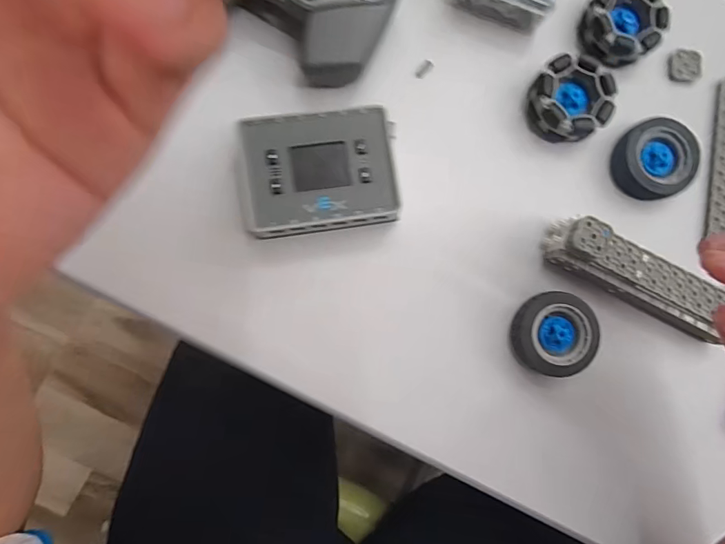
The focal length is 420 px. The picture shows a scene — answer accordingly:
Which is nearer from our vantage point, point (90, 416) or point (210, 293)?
point (210, 293)

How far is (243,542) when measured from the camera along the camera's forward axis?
1.628 feet

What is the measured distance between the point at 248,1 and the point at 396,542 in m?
0.577

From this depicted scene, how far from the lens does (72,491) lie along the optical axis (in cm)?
87.4

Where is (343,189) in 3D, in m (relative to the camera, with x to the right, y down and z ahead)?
(-0.012, -0.055, 0.283)

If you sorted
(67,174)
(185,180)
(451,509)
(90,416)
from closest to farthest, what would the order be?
(67,174)
(185,180)
(451,509)
(90,416)

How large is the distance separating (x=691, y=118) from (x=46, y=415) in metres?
1.138

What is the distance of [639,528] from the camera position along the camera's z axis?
29.9 cm

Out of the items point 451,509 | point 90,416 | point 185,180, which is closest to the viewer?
point 185,180

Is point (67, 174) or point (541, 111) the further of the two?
point (541, 111)

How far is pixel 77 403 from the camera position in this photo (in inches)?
35.03

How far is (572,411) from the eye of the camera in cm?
31.5

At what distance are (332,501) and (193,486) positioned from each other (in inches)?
6.85

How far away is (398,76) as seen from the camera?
0.320 m

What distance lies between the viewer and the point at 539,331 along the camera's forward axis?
0.986ft

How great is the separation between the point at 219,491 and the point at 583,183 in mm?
497

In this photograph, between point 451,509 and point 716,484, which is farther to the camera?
point 451,509

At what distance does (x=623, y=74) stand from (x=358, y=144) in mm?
234

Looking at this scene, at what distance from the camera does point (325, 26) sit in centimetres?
28.5

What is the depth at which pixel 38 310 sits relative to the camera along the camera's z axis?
0.832 metres

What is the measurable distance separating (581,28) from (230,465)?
0.562 m

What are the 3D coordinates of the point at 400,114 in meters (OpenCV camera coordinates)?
(0.029, -0.119, 0.318)

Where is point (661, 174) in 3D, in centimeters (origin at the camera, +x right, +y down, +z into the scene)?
(22.9, -7.5, 30.7)
